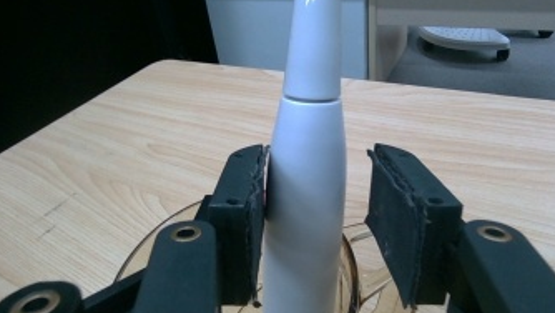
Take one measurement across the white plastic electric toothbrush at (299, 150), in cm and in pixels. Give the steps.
Actual size ≈ 1.9 cm
Edges: (270, 149), (344, 154)
Size in pixels = √((344 − 270)² + (154 − 149)²) = 74 px
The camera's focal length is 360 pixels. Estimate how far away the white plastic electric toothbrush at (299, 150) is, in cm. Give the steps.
Distance = focal length × actual size ÷ size in pixels = 360 × 1.9 ÷ 74 = 9.2 cm
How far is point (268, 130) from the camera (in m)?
0.357
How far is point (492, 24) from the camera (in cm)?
111.2
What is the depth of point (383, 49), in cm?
141.4
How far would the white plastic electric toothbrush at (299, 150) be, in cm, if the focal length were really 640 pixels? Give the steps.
Distance = focal length × actual size ÷ size in pixels = 640 × 1.9 ÷ 74 = 16.4 cm
